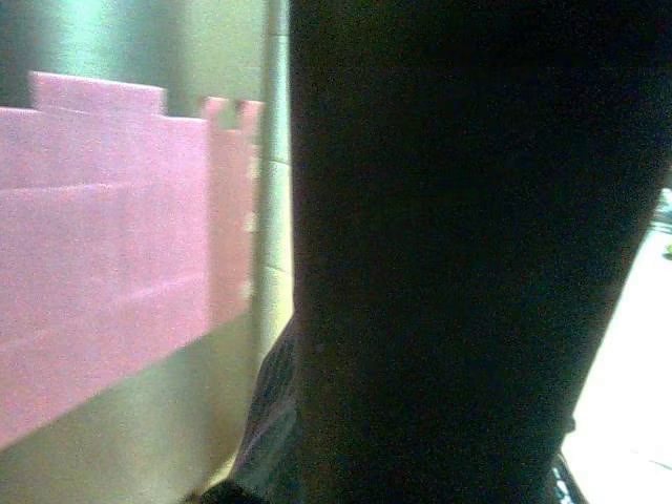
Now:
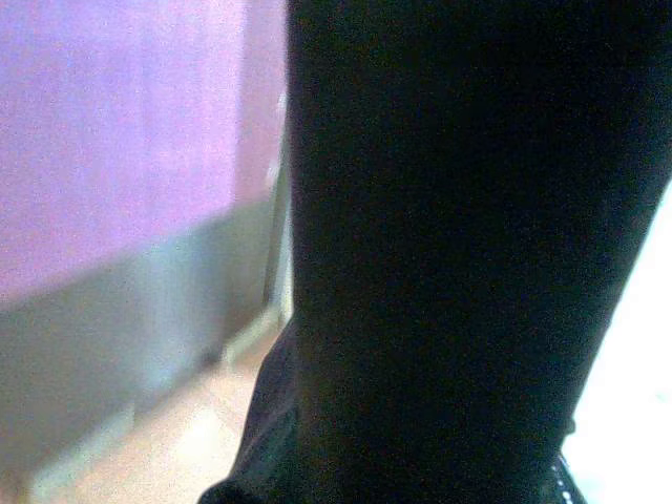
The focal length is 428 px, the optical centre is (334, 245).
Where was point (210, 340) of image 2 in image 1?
[194, 473]
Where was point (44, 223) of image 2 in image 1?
[17, 369]
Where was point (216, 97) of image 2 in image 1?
[188, 228]
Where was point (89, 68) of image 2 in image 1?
[68, 219]
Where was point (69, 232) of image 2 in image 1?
[42, 375]
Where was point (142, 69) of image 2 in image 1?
[117, 214]
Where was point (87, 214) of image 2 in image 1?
[62, 354]
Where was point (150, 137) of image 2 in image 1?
[125, 272]
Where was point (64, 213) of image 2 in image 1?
[38, 356]
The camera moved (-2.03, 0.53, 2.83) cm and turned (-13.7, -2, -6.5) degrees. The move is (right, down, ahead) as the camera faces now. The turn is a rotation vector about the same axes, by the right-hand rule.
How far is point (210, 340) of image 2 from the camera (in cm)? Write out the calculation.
Match in image 1: (194, 473)
Lens distortion: small
Corrected for the turn = (194, 473) rotated by (13.7, 2, 6.5) degrees = (204, 339)
Disparity in x = 204 - 210 = -6 px, too small to triangulate
Estimated depth ≈ 91.3 cm
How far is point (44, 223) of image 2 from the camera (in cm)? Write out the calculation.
Match in image 1: (17, 369)
Lens distortion: small
Corrected for the turn = (17, 369) rotated by (13.7, 2, 6.5) degrees = (43, 228)
Disparity in y = 228 - 223 = 5 px, too small to triangulate
Estimated depth ≈ 45.4 cm
